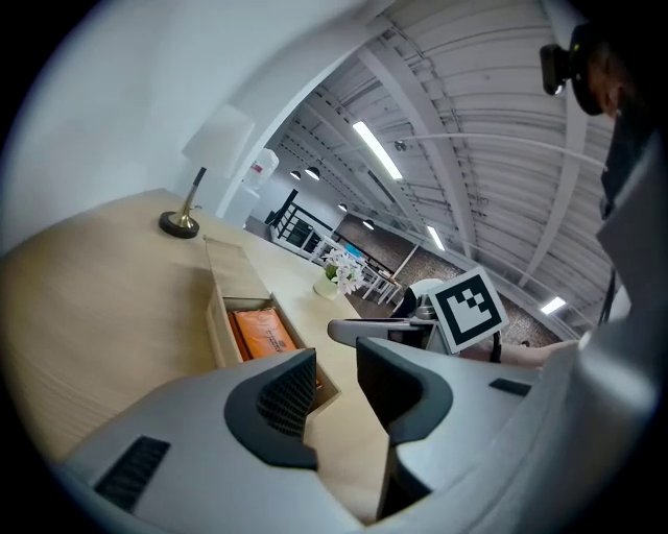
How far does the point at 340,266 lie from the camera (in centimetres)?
60.3

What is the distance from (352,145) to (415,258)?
139.17 inches

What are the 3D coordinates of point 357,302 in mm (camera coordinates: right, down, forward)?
(457, 805, 3263)

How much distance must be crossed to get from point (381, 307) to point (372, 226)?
2487 millimetres

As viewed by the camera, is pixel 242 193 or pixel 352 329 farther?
pixel 242 193

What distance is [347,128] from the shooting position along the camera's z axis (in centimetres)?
251.5

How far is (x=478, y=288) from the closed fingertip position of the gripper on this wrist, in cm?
13.3

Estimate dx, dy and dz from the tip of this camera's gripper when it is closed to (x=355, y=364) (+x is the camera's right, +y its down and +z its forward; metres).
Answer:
(0.046, 0.221, 0.280)

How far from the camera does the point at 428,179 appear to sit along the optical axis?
8.650ft

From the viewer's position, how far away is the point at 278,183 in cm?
468.5

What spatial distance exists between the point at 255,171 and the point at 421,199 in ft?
12.003

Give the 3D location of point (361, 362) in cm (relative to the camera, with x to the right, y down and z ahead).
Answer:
(1.8, 6.9, 10.0)

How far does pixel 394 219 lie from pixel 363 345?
5.463 metres

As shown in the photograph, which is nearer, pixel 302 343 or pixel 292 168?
pixel 302 343

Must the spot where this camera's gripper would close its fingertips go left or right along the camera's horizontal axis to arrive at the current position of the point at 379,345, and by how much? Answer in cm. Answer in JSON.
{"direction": "right", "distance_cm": 2.0}

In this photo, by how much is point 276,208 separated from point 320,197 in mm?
1542

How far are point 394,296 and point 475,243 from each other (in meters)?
2.642

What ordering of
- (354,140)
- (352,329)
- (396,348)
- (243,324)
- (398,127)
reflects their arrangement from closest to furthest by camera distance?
(396,348) → (352,329) → (243,324) → (398,127) → (354,140)

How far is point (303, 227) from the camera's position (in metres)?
3.897

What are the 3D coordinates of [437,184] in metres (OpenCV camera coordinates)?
(1.968, -1.570, 2.537)

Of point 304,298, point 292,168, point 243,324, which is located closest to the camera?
point 243,324

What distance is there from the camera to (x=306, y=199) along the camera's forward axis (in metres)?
4.902

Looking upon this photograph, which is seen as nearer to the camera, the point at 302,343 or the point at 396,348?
the point at 396,348

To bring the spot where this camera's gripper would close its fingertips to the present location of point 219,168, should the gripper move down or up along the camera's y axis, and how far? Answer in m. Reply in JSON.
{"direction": "up", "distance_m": 0.313}

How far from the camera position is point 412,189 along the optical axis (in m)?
3.330

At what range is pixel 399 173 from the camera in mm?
2132

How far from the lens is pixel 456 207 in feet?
7.718
